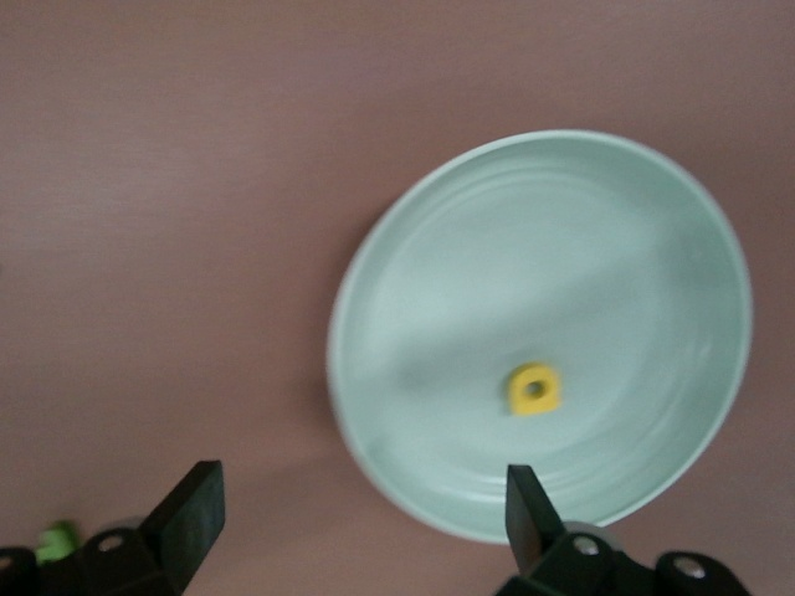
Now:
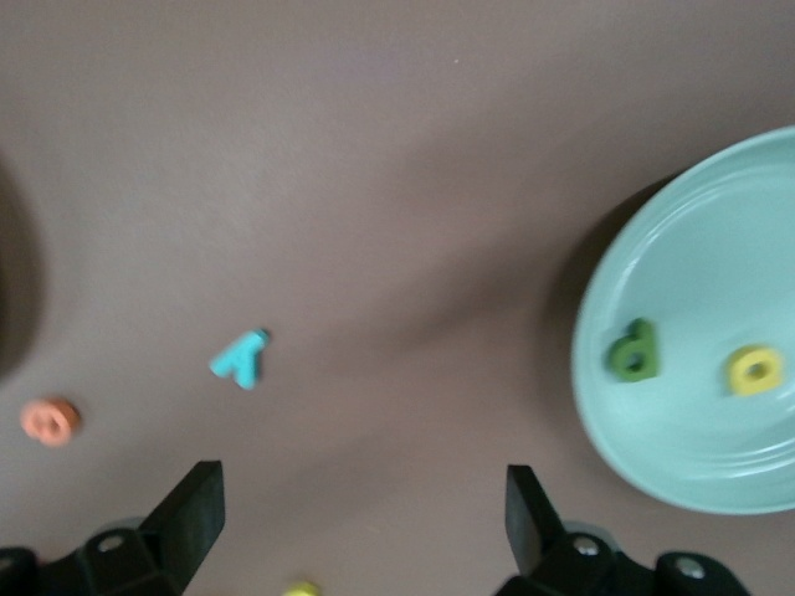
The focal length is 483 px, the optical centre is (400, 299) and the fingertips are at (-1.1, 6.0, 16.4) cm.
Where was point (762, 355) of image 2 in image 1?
[541, 373]
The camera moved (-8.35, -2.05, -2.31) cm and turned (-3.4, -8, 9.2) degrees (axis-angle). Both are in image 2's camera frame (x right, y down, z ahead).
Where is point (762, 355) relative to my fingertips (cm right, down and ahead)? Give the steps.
In image 1: (541, 373)
Lens distortion: small
Without the rotation = (541, 373) rotated by (3.4, 8, -9.2) degrees = (625, 317)
Disparity in x = 625 - 762 = -137 px
Pixels from centre = 625 - 400 = 225 px
Depth = (focal length · move right - pixels from centre · move ahead) / disparity = (483 · (-8.35) - 225 · (-2.31)) / (-137) = (-4033.05 - (-519.75)) / (-137) = -3513.3 / (-137) = 25.6 cm
Right of the camera ≈ 19.4 cm
Down from the camera ≈ 3.0 cm
Offset = (right, down, depth) - fingertips = (19.4, 3.0, 25.6) - (-1.1, 6.0, 16.4) = (20.5, -3.0, 9.2) cm
Would the fingertips close on that exact spot? no
